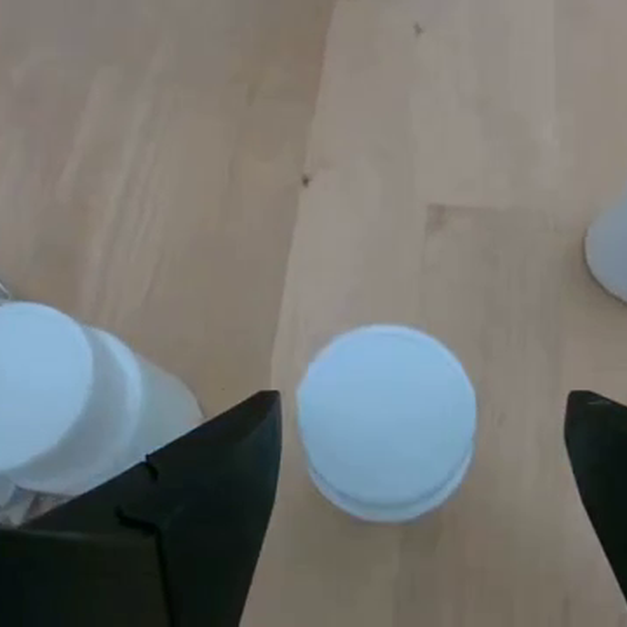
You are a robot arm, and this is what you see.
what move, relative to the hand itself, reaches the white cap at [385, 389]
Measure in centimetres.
Left: 0.6 centimeters, up: 0.0 centimeters and forward: 1.0 centimeters.
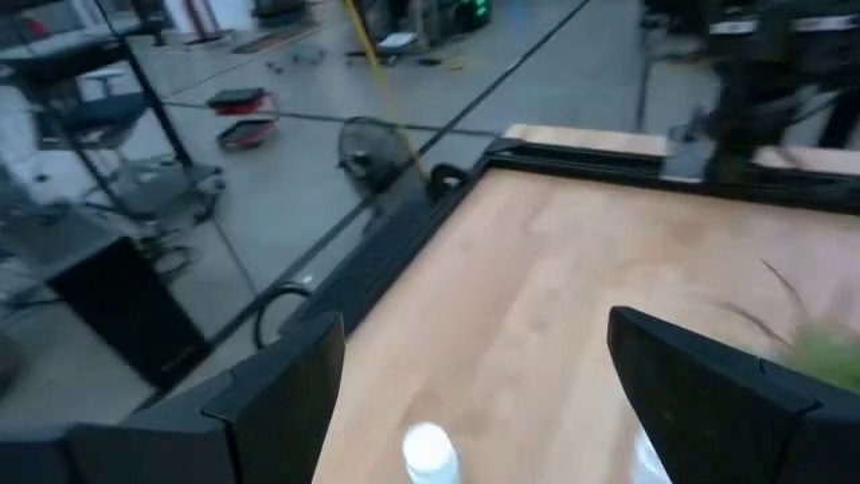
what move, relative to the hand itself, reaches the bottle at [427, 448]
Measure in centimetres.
Left: 1.5 centimeters, down: 19.9 centimeters and forward: 15.9 centimeters.
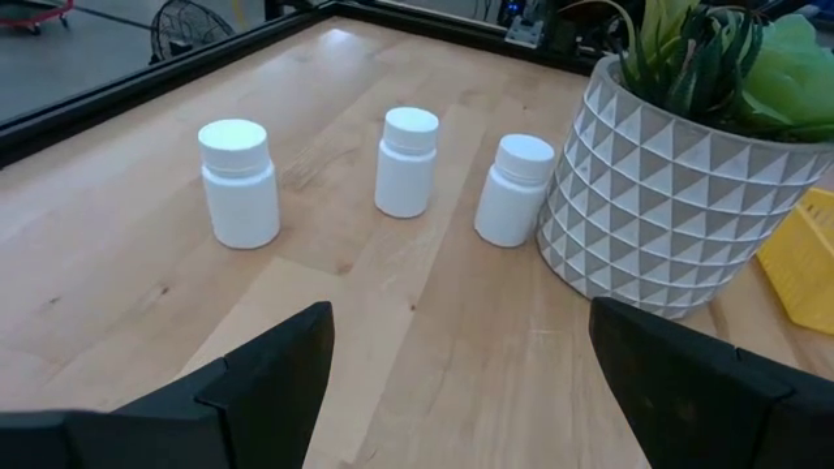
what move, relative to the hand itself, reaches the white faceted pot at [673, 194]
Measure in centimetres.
Right: 11.7 centimeters, up: 0.4 centimeters and forward: 11.1 centimeters.
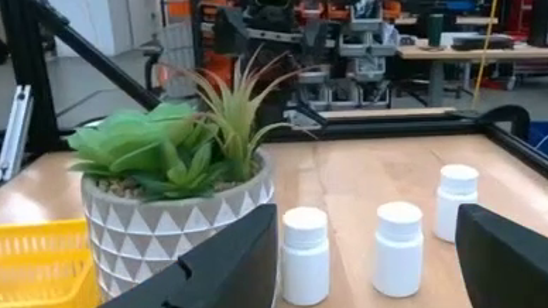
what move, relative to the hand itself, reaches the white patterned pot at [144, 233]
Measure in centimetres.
Left: 12.2 centimeters, down: 9.8 centimeters and forward: 15.4 centimeters.
